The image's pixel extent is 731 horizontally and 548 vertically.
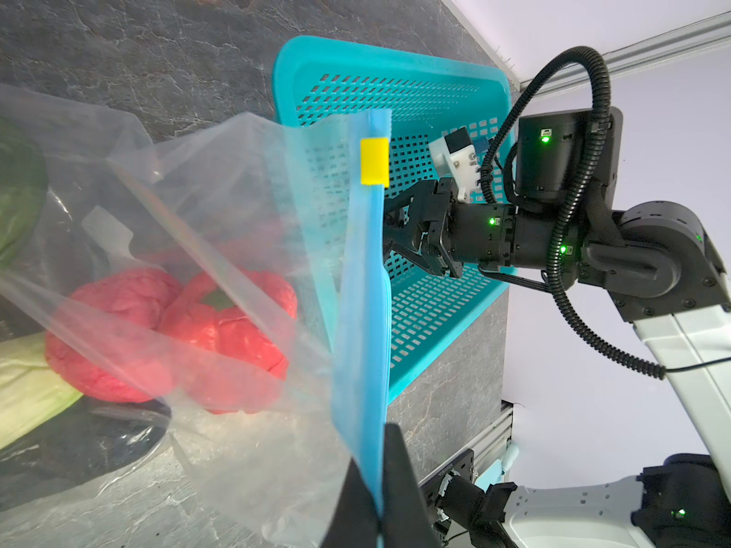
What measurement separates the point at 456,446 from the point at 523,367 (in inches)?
11.11

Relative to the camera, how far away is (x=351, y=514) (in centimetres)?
6.3

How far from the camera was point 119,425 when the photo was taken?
228 millimetres

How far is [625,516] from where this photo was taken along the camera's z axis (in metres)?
0.310

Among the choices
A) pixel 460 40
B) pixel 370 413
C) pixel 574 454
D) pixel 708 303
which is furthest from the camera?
pixel 574 454

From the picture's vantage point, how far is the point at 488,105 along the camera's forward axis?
0.388 metres

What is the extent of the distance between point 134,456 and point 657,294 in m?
0.387

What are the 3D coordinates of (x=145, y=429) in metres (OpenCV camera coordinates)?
(-0.166, 0.110, 0.239)

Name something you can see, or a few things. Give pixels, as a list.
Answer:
- large clear crinkly zip-top bag (194, 190)
- narrow light-blue zipper strip (361, 308)

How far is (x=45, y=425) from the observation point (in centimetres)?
20.2

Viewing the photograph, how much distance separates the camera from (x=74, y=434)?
212 millimetres

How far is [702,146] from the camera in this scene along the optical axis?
0.527m

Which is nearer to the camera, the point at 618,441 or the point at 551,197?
the point at 551,197

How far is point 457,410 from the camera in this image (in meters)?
0.574

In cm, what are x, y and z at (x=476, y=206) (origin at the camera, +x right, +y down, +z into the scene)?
(10.3, -5.8, 28.2)

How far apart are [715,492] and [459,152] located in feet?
1.229

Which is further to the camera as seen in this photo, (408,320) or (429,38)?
(429,38)

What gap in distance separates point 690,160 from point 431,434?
65.1 centimetres
